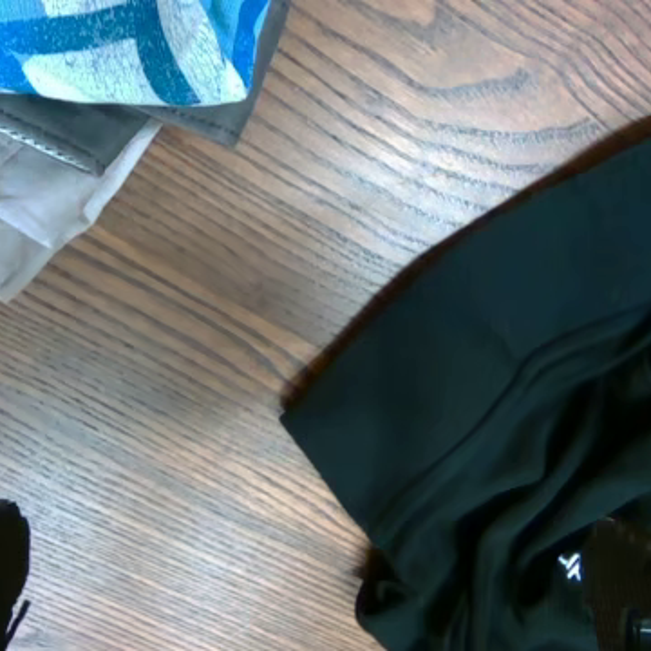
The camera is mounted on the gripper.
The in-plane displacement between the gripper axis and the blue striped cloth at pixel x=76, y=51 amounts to 0.045 m left and 0.070 m up.
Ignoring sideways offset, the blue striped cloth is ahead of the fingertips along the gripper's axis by 0.056 m.
